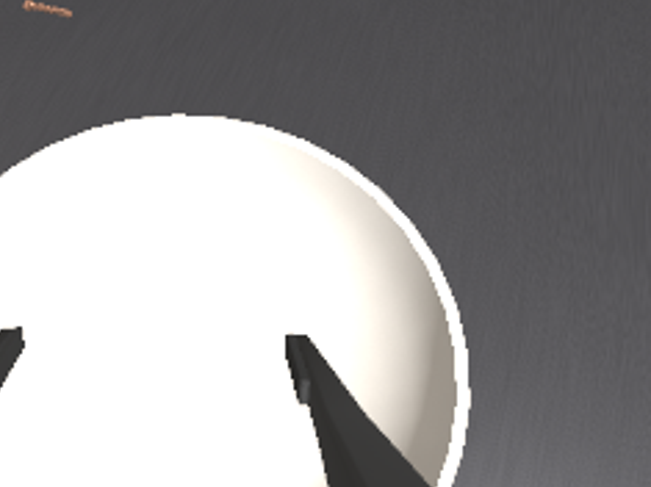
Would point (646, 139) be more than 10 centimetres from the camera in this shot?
yes
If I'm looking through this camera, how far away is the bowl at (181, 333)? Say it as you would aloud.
nineteen centimetres
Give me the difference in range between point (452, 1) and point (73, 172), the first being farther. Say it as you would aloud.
eleven centimetres
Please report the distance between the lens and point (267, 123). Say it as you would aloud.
twenty-three centimetres
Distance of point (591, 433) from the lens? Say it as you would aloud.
twenty centimetres
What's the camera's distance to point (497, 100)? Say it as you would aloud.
twenty-five centimetres
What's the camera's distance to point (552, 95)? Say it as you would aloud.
twenty-six centimetres
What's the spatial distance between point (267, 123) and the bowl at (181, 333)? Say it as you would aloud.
eight centimetres
